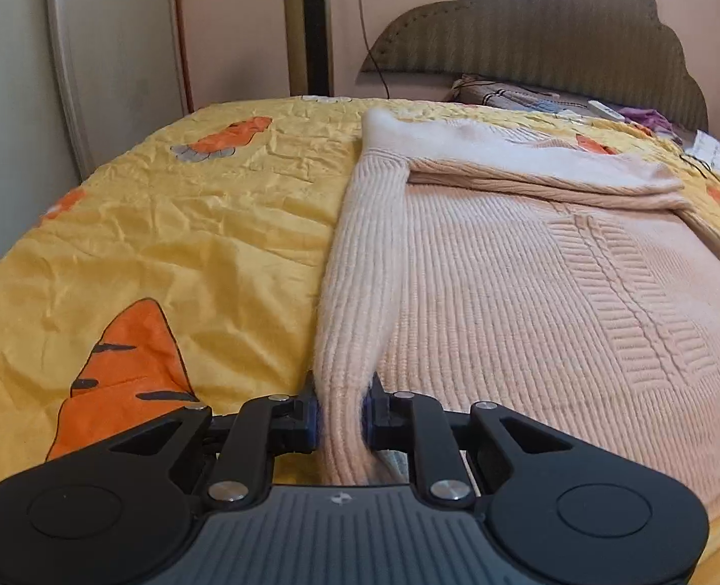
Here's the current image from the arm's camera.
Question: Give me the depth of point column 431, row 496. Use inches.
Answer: I'd say 2.3 inches.

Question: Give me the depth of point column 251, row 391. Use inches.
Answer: I'd say 6.4 inches.

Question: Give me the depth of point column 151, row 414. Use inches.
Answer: I'd say 5.8 inches.

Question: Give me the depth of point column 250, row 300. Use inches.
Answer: I'd say 8.2 inches.

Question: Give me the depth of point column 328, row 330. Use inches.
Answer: I'd say 6.0 inches.

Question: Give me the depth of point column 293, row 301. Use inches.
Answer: I'd say 8.3 inches.

